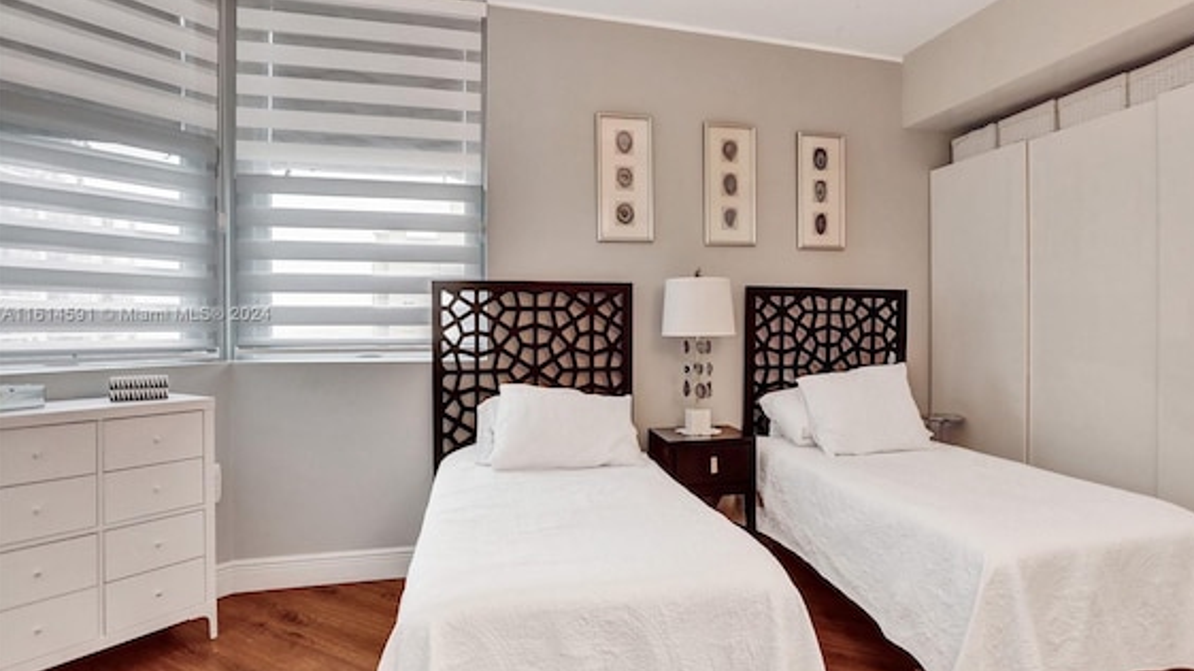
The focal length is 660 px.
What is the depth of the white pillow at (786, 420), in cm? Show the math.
Edges: (786, 388), (802, 446)
Actual size ≈ 29.5 cm
Size in pixels = sqrt((802 - 786)^2 + (446 - 388)^2) = 60 px
Depth = focal length * actual size / size in pixels = 660 * 29.5 / 60 = 324.5 cm
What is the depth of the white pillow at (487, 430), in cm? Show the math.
Edges: (491, 396), (484, 465)
Actual size ≈ 29.6 cm
Size in pixels = sqrt((491 - 484)^2 + (465 - 396)^2) = 69 px
Depth = focal length * actual size / size in pixels = 660 * 29.6 / 69 = 283.1 cm
